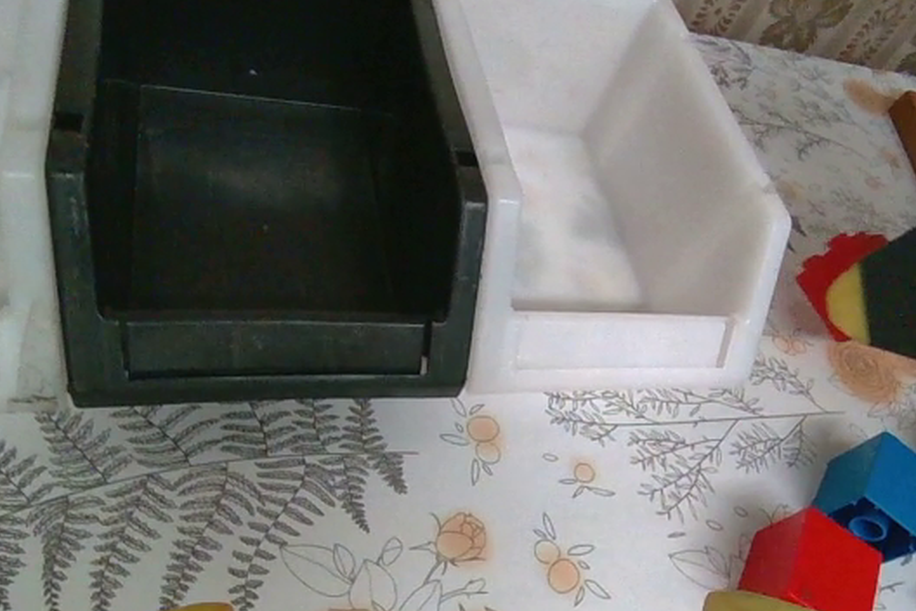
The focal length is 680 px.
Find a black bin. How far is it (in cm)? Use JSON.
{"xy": [261, 176], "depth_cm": 28.4}
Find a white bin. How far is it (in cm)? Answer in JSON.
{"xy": [625, 193], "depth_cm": 34.2}
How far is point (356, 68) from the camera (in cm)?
30.4
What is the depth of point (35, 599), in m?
0.190
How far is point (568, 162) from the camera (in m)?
0.352
